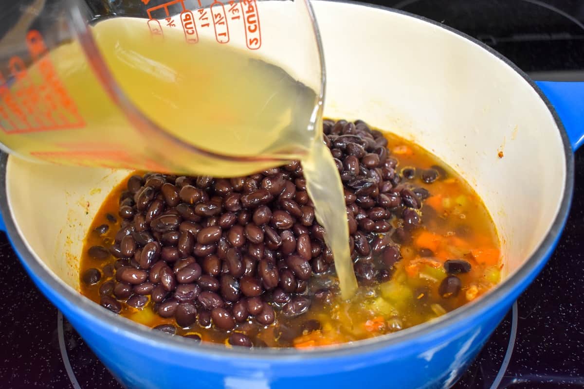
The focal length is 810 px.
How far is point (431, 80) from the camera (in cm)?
42.4
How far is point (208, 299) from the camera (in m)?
0.356
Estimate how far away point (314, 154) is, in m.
0.336
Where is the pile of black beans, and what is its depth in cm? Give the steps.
Pixel: (254, 237)
Edge pixels: (102, 283), (434, 178)
Size in the image = √((434 - 102)² + (283 - 178)²) = 348 px
Physical size ≈ 16.0 cm
Distance from the camera = focal length × physical size / size in the image = 810 × 16.0 / 348 = 37.2 cm
